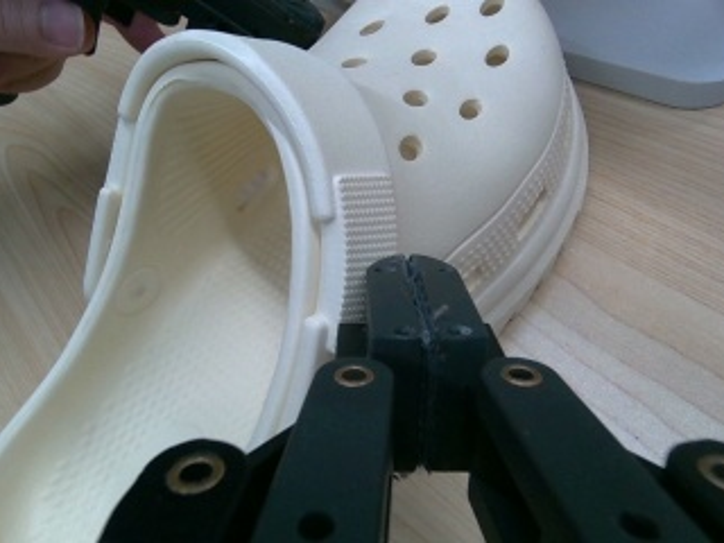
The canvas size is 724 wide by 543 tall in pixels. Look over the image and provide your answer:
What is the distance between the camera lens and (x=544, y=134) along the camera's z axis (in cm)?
14.5

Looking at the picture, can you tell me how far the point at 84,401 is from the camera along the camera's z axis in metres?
0.16

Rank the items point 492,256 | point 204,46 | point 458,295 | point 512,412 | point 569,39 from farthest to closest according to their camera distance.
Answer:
point 569,39, point 492,256, point 204,46, point 458,295, point 512,412

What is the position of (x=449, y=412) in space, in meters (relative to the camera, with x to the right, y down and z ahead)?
(0.014, 0.022, 0.077)

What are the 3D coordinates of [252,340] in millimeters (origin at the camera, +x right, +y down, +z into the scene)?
(-38, 24, 170)

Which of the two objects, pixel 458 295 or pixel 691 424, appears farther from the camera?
pixel 691 424

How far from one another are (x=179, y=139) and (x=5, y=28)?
0.248 feet

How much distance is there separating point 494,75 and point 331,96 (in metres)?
0.06

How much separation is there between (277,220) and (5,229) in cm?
19.3

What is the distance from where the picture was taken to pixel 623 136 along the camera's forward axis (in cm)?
19.3

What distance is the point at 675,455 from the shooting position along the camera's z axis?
0.06 meters

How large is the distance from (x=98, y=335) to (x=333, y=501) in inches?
5.20

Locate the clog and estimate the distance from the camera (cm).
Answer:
[229,281], 17.1 cm

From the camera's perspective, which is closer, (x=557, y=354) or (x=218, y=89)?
(x=218, y=89)

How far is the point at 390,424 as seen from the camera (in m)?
0.06

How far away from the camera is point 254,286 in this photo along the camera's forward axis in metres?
0.17

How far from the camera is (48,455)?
0.15 metres

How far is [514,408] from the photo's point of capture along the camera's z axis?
64mm
